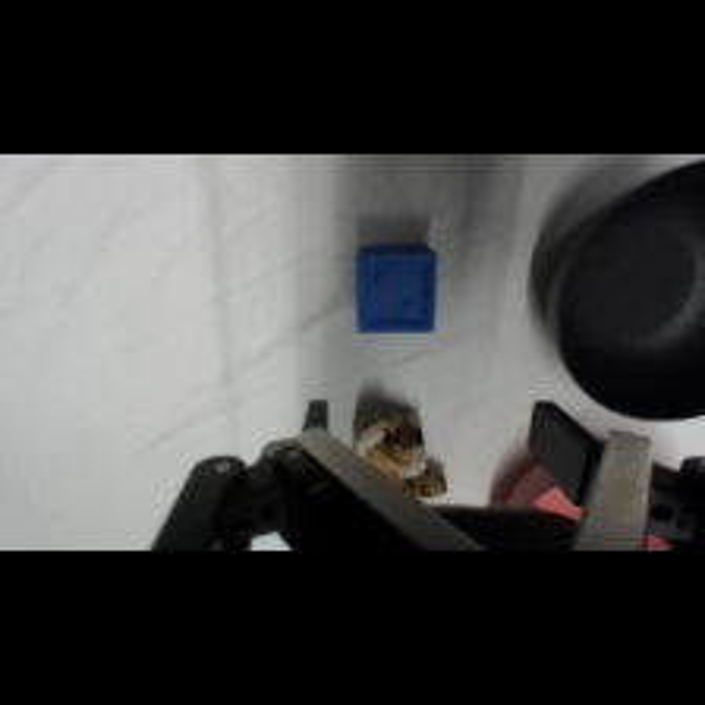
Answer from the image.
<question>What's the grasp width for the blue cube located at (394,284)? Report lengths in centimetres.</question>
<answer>approximately 5.3 centimetres</answer>
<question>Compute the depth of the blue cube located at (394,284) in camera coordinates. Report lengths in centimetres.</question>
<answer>approximately 26.8 centimetres</answer>
